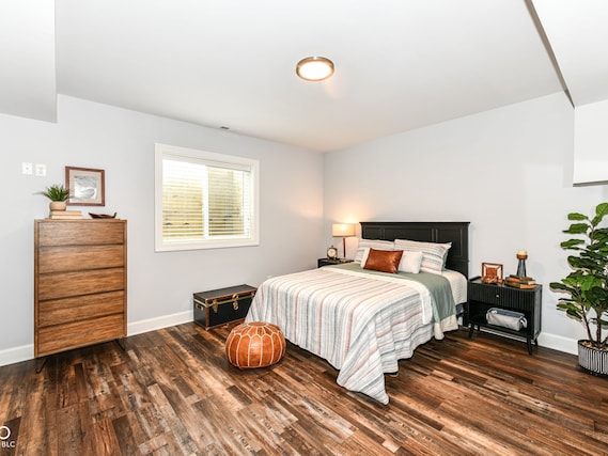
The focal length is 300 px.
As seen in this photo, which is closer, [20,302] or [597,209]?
[597,209]

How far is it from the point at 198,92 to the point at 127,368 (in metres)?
2.63

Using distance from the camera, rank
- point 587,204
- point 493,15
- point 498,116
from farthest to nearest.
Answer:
1. point 498,116
2. point 587,204
3. point 493,15

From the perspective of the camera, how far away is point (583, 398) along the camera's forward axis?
2.17 metres

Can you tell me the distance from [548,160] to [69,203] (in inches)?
193

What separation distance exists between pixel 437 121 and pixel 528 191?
4.43 feet

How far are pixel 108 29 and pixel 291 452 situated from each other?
284cm

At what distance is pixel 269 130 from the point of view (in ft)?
13.7

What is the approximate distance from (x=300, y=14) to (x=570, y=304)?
323 centimetres

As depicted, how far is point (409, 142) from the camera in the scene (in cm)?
424

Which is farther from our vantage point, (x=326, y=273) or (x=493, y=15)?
(x=326, y=273)

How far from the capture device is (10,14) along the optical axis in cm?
150

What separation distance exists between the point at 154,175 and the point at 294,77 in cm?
210

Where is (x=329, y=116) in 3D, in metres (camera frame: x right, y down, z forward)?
(0.31, -1.33, 3.63)

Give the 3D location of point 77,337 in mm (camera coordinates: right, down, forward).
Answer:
(-2042, 992, 2759)

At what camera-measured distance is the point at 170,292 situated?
3.79 meters

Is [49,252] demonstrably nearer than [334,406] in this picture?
No

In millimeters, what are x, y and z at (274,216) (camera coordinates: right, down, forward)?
(-472, -187, 4807)

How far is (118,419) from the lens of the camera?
201 cm

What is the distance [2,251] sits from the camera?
2.81 meters

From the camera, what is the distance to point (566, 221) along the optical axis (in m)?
2.96

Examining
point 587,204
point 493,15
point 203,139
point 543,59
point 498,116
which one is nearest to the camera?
point 493,15

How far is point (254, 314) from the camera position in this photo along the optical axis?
336cm
